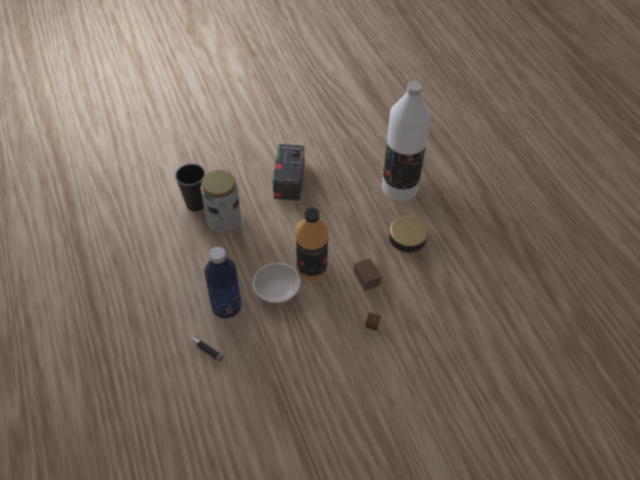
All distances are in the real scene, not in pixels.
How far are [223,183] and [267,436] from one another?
0.54 metres

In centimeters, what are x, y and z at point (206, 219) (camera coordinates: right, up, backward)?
(-25.9, 4.7, -162.0)

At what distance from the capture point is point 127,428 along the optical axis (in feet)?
4.37

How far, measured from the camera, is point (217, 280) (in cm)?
137.8

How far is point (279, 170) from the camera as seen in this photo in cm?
165.3

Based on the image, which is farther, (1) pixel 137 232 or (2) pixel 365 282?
(1) pixel 137 232

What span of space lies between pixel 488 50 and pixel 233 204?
3.124 feet

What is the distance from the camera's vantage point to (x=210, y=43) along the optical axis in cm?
205.2

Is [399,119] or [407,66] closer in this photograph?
[399,119]

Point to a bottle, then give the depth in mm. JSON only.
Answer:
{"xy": [312, 246], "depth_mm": 1450}

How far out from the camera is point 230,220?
5.217 ft

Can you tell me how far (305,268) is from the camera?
1515 millimetres

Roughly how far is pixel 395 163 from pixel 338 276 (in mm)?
287

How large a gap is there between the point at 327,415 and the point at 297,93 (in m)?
0.93

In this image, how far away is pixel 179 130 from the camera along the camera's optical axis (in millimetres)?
1828

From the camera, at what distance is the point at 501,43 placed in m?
2.06

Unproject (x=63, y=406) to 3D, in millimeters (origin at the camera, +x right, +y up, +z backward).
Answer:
(-490, -318, -1358)

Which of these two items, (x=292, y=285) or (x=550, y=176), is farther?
(x=550, y=176)
